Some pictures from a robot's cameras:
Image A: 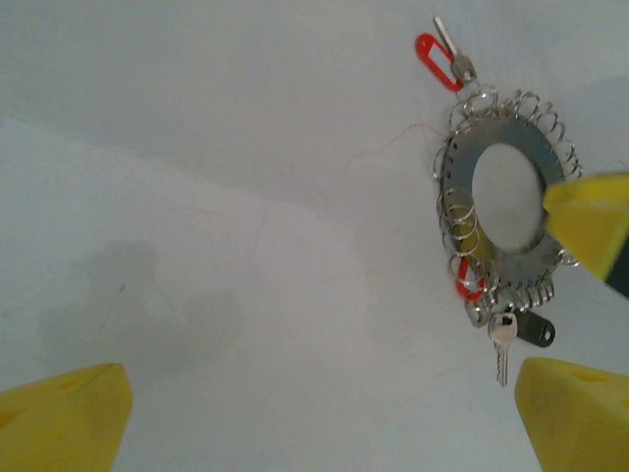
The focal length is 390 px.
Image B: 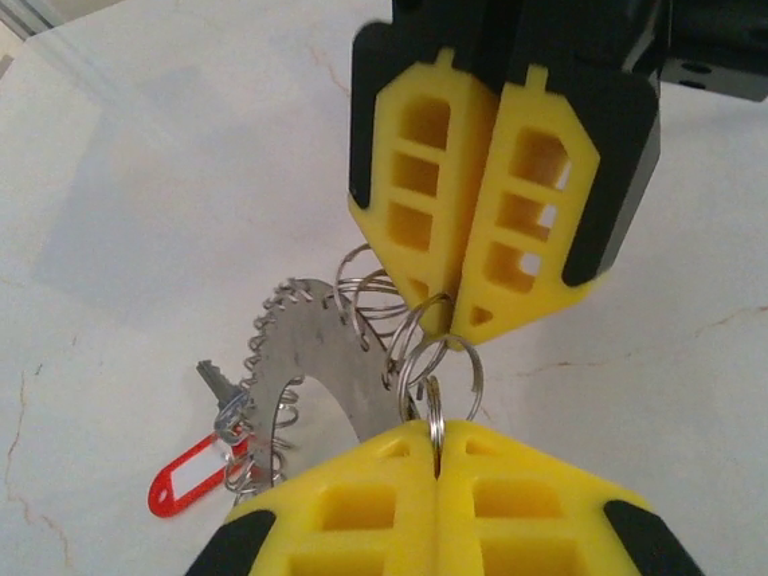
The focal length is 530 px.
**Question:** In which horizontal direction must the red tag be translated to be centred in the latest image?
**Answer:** right

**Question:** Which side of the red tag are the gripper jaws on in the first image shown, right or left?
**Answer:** left

